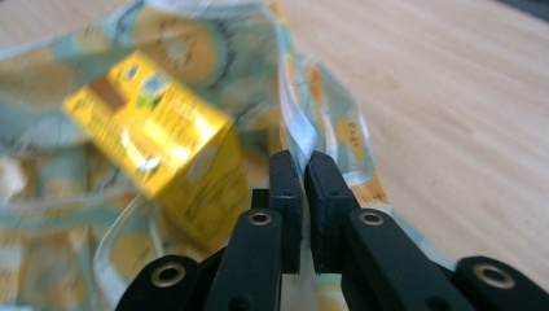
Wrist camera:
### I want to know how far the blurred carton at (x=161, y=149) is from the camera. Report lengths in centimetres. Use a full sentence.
In camera coordinates, the blurred carton at (x=161, y=149) has a depth of 10.6 centimeters.

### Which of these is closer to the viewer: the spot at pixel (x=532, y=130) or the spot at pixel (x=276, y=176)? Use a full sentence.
Of the spot at pixel (x=276, y=176) and the spot at pixel (x=532, y=130), the one nearer the lens is the spot at pixel (x=276, y=176).

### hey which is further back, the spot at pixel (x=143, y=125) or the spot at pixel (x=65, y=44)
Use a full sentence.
Measured from the camera, the farther of the spot at pixel (x=143, y=125) and the spot at pixel (x=65, y=44) is the spot at pixel (x=65, y=44).

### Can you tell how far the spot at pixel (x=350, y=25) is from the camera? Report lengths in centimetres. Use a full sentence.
The image puts the spot at pixel (x=350, y=25) at a depth of 30.2 centimeters.

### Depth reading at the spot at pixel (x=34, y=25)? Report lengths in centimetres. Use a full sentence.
As far as I can tell, the spot at pixel (x=34, y=25) is 30.8 centimeters from the camera.

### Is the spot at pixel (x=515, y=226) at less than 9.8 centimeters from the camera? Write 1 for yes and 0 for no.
0

